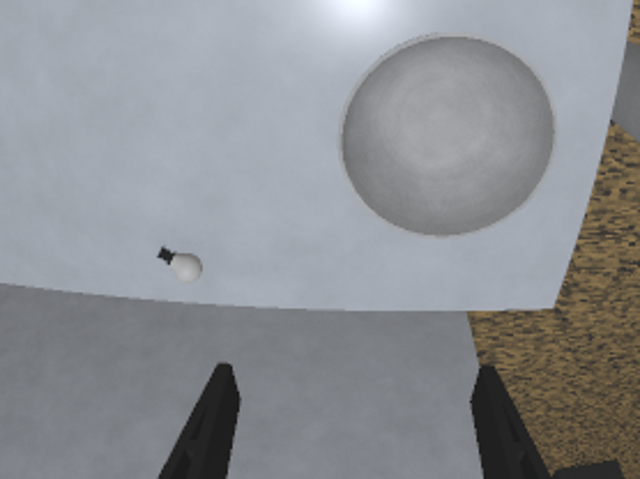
Estimate depth: the bulb at (183, 265). [cm] A rough figure will do.
41 cm
distance from the bulb at (183, 265) to the bowl at (447, 134) (cm)? A rough figure will do.
26 cm
depth of the bowl at (447, 134)
[cm] A rough figure will do.
34 cm
From where this photo was taken, how far away is point (226, 238) (cm)? A rough figure will do.
42 cm
Is it the case that point (638, 385) lies farther from the camera than point (8, 146)?
yes
